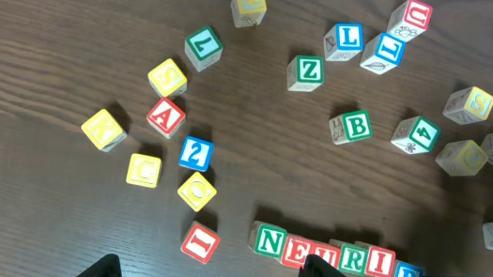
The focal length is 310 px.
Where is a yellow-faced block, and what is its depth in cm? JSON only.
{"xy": [197, 192], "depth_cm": 30.7}
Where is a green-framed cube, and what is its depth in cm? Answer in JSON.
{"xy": [203, 48], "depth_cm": 31.6}
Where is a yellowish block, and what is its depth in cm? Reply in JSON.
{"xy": [167, 79], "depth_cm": 31.1}
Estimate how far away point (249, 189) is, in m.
0.342
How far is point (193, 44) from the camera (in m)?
0.315
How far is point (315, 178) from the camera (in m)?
0.350
